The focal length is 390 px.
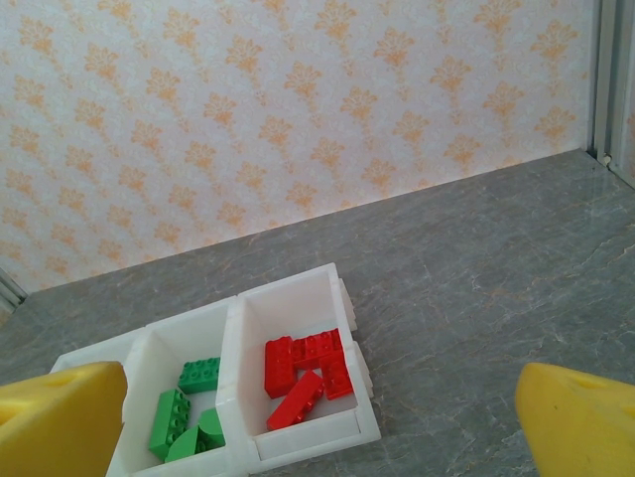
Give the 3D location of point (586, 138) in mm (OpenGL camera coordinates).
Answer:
(419, 153, -607)

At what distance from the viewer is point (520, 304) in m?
0.41

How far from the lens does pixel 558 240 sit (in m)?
0.46

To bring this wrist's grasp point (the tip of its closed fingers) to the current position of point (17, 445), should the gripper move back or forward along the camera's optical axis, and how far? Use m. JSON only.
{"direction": "back", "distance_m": 0.032}

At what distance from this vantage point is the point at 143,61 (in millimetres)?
588

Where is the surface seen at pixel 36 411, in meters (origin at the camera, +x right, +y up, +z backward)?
(-0.049, -0.031, -0.067)

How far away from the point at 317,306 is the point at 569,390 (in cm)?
39.3

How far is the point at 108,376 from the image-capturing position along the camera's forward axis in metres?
0.09

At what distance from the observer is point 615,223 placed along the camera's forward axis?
0.45 meters

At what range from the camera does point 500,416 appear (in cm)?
32.8

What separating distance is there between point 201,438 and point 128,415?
74mm

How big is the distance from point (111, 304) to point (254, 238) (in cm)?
28.2

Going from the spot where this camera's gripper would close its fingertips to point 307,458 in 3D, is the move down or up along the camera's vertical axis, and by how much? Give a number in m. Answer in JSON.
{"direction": "down", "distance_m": 0.156}

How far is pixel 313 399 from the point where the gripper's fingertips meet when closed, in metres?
0.30

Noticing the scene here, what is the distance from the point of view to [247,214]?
731mm

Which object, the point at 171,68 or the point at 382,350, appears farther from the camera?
the point at 171,68

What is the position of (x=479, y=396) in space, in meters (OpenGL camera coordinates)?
(0.143, -0.145, -0.348)

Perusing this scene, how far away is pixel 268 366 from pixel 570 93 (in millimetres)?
583

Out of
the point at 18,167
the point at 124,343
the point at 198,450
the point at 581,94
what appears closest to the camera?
the point at 198,450

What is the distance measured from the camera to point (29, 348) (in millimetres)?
667

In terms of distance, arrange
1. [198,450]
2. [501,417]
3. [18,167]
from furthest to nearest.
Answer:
[18,167] → [198,450] → [501,417]

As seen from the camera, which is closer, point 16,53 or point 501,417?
point 501,417

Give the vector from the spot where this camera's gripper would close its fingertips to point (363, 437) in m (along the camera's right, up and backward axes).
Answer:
(0.035, -0.134, -0.230)

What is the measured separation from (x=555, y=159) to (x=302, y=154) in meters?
0.40

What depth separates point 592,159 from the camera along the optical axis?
56.4 centimetres

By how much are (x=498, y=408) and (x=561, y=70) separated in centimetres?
49.6

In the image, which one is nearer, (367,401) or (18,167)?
(367,401)
